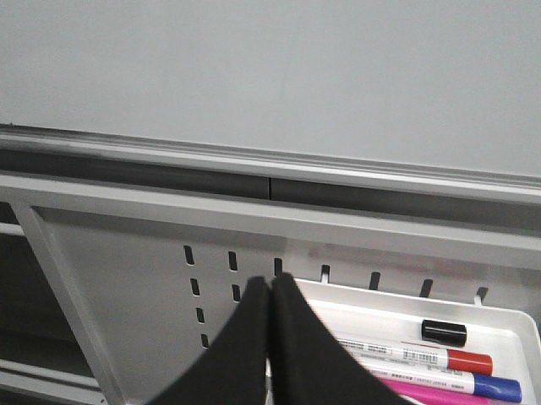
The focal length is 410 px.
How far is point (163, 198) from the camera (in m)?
0.320
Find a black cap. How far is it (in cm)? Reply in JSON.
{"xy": [445, 332], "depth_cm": 32.4}
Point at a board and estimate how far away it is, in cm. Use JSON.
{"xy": [297, 76], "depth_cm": 24.1}
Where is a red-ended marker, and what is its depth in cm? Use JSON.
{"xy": [423, 353], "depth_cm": 31.1}
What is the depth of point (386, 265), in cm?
32.5
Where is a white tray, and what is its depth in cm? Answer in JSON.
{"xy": [507, 325], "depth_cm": 32.3}
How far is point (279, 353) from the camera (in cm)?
8.8
